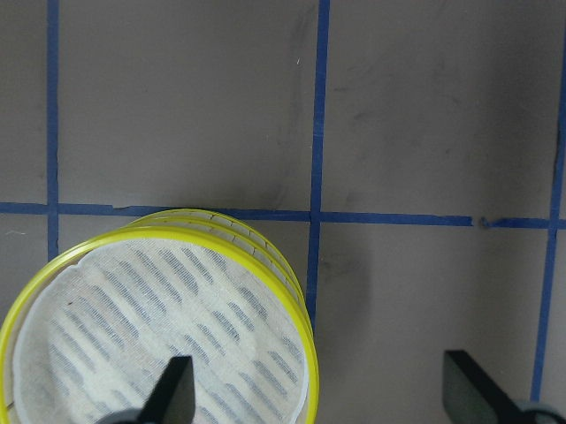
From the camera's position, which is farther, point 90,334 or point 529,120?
point 529,120

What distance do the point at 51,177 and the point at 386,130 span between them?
32.2 cm

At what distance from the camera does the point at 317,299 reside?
1.352ft

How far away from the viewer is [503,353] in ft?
1.400

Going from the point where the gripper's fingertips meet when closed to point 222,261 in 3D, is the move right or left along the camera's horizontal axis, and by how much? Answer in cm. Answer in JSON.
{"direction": "left", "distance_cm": 6.1}

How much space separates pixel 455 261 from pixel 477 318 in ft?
0.213

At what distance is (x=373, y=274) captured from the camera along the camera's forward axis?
0.411 m

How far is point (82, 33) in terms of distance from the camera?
0.374m

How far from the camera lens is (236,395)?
325mm

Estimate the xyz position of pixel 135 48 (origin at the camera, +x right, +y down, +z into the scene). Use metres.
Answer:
(-0.141, -0.149, 0.378)

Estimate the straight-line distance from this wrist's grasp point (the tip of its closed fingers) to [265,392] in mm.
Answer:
188

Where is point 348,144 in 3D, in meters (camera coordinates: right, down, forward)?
(0.059, -0.063, 0.397)

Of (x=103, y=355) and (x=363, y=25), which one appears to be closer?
(x=103, y=355)

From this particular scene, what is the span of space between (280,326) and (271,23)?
0.273m

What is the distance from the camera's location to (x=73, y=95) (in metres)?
0.379

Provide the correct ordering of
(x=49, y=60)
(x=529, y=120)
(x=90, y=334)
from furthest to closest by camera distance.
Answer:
1. (x=529, y=120)
2. (x=49, y=60)
3. (x=90, y=334)

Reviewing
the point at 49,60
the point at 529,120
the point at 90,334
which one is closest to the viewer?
the point at 90,334

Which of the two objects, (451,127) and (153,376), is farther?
(451,127)

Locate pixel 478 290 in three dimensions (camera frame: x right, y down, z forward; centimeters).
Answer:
(19.5, 8.3, 41.8)

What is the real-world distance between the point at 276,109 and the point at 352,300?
0.204m

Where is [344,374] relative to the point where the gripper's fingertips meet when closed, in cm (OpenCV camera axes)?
(4.7, 11.0, 26.0)

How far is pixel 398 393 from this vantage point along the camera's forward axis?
0.425m

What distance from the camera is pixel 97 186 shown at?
388 millimetres

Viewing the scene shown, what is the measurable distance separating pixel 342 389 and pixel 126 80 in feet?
1.220

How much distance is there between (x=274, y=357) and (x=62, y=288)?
0.167 m

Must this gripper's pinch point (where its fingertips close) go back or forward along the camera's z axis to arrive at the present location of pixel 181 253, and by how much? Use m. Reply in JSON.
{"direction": "forward", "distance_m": 0.149}

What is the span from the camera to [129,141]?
15.18 inches
